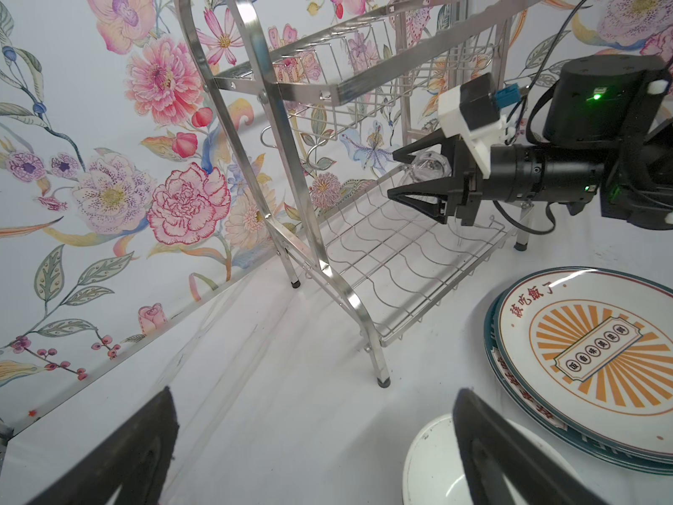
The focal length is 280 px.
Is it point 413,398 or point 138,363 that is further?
point 138,363

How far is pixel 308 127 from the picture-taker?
0.611m

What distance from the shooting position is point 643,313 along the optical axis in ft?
1.144

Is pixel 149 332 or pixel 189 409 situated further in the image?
pixel 149 332

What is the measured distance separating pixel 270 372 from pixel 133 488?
0.357 metres

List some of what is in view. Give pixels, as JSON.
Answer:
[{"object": "clear glass tumbler", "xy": [425, 168]}]

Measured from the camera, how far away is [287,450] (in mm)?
339

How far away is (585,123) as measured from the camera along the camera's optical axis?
0.271 metres

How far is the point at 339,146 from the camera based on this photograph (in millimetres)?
681

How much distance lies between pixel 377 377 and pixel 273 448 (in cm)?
15.0

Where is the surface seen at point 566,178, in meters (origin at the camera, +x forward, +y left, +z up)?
(0.307, -0.233, 0.072)

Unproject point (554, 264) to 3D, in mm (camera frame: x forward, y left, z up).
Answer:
(452, -323, -16)

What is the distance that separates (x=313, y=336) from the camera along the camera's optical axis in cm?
44.3

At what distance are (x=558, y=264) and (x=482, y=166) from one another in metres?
0.250

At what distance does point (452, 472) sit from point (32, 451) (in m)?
0.574

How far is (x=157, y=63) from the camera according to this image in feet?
1.319

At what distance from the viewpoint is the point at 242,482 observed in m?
0.324

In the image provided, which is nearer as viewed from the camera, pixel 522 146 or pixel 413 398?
pixel 522 146
